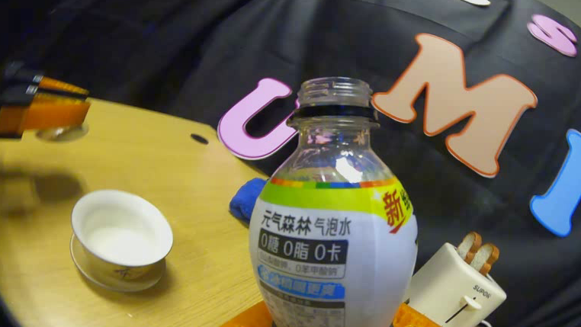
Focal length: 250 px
Q1. How far off is the spot at pixel (457, 80) from the spot at pixel (516, 134) (inches)?
A1. 9.2 inches

Q2. What's the z-distance of the spot at pixel (206, 282) from the camera (inches)?
A2. 9.5 inches

Q3. distance camera the spot at pixel (516, 134)
Use inches.
A3. 16.7 inches

Q4. Let me know the depth of the spot at pixel (232, 301). Use inches.
A4. 9.1 inches

Q5. Would you say the spot at pixel (457, 80) is behind the spot at pixel (156, 99), depth-wise, from the camera's view? Return a boolean.
A5. false

Q6. Work out how far the spot at pixel (232, 301) is from the spot at pixel (156, 99). Use inches.
A6. 44.3 inches

Q7. Given 20 inches, is the spot at pixel (470, 312) nearer the camera than that? Return a boolean.
A7. true

Q8. Estimate how far the spot at pixel (228, 309) lies from the spot at pixel (206, 282) in the physical scene. Use inches.
A8. 1.8 inches

